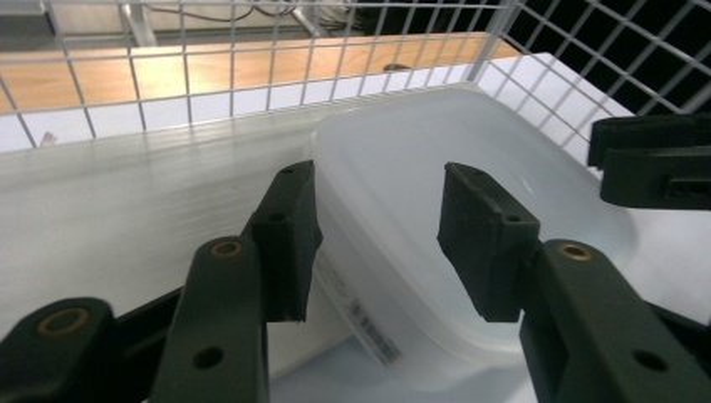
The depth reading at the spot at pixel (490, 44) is 0.336 metres.
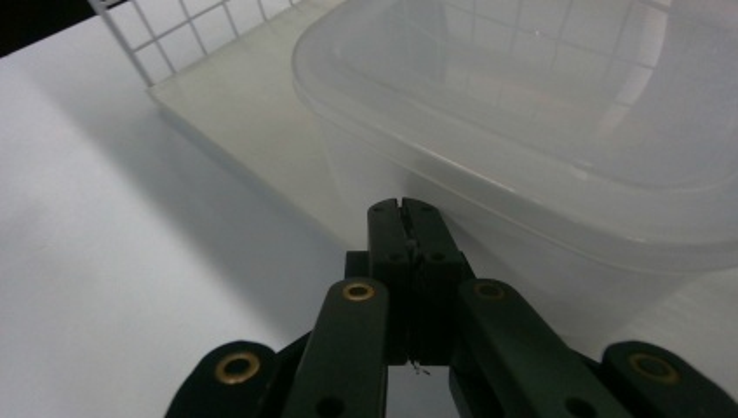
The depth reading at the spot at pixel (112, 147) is 0.221 metres.
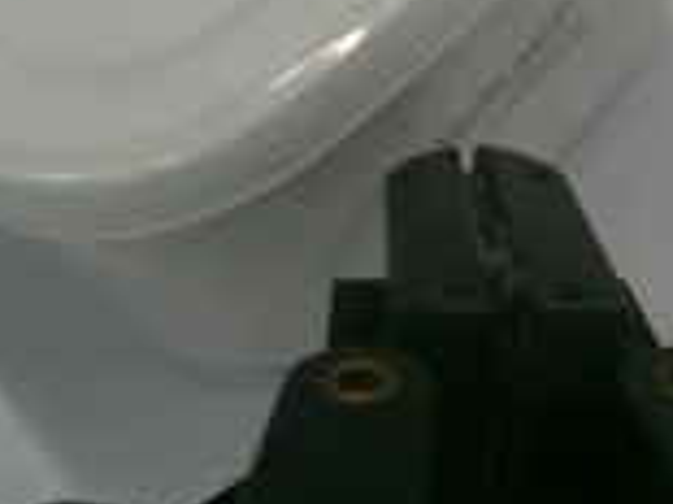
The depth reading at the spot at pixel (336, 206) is 0.094 metres.
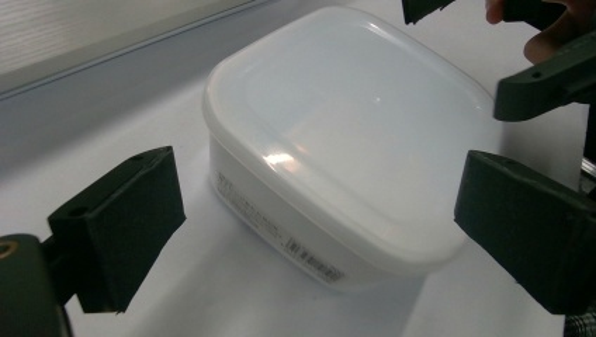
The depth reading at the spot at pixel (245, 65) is 0.124 metres.
